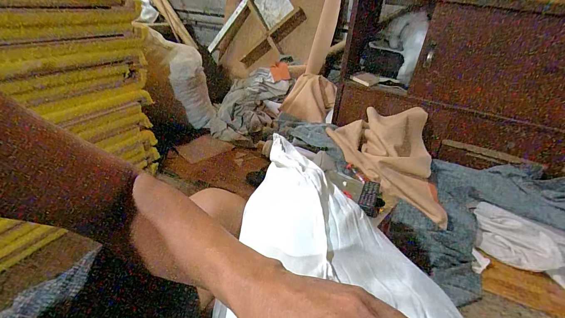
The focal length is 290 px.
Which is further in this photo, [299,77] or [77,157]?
[299,77]

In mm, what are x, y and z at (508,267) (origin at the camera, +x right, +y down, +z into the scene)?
(727, 347, 940)

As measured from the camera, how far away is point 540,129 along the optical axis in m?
1.053

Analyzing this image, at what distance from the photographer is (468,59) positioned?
3.541 ft

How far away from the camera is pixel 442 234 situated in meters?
0.938

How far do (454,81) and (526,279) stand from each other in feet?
2.353

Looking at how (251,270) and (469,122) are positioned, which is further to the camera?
(469,122)

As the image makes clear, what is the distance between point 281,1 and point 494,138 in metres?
1.265

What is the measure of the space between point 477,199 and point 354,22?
3.136 ft

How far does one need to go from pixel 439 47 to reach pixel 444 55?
0.041 metres

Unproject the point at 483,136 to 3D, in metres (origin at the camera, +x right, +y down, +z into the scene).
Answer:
(0.783, -0.087, 1.139)

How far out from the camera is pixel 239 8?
1.763 m

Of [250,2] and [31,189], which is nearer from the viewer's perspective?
[31,189]

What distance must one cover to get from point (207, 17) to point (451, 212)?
1.714m

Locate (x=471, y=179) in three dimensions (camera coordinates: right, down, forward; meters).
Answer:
(0.725, 0.077, 1.120)

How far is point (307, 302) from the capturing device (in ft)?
0.628

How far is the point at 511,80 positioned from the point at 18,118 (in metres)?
1.337

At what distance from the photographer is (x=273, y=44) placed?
179.1 cm

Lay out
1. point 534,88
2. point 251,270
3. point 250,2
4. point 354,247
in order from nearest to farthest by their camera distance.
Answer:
point 251,270 < point 354,247 < point 534,88 < point 250,2

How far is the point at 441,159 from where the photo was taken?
1227mm

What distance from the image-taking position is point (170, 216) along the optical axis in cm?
31.5

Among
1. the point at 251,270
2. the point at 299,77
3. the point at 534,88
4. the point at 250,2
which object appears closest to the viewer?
the point at 251,270

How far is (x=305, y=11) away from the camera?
5.150 feet
